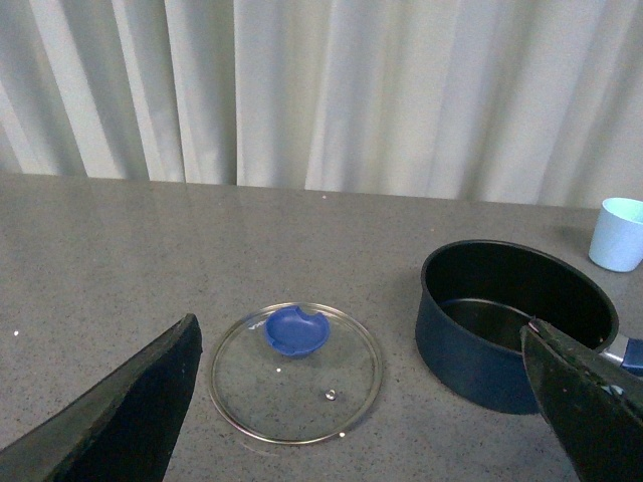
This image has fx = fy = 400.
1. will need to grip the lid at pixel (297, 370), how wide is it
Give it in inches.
about 7 in
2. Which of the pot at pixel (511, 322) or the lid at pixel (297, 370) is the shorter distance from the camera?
the lid
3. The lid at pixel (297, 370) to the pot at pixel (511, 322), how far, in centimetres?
about 25 cm
